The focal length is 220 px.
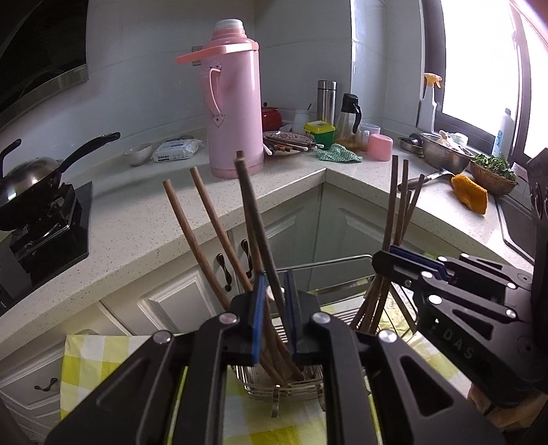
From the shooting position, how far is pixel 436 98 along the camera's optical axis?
2.107 feet

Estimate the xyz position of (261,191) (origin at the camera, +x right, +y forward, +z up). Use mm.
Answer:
(-25, 427, 62)

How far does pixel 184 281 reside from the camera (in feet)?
1.338

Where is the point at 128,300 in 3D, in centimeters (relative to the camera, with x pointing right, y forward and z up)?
(-27.3, 31.8, -14.5)

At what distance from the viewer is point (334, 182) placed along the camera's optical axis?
20.63 inches

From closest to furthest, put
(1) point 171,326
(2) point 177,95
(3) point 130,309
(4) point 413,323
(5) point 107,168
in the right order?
1. (4) point 413,323
2. (3) point 130,309
3. (1) point 171,326
4. (5) point 107,168
5. (2) point 177,95

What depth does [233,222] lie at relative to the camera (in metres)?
0.390

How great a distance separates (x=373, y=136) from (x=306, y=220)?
13.20 inches

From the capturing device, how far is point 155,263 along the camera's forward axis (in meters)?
0.304

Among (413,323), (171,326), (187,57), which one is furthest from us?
(171,326)

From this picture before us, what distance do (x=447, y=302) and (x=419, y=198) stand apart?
41.9 cm

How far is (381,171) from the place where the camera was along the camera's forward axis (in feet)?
1.700

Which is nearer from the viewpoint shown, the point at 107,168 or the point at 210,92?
the point at 210,92

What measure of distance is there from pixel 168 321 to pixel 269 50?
106.4 cm

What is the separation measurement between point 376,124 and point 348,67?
1.125ft

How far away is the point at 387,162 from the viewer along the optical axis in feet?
1.897

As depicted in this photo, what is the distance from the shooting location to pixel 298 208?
568 millimetres

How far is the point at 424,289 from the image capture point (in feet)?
0.294

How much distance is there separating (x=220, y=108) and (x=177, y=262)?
312 mm

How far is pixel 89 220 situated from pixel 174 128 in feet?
1.799

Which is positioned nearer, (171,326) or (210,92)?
(210,92)

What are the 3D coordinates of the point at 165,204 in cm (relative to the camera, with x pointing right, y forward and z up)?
(-21.9, 39.6, 3.6)

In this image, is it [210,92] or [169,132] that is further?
[169,132]
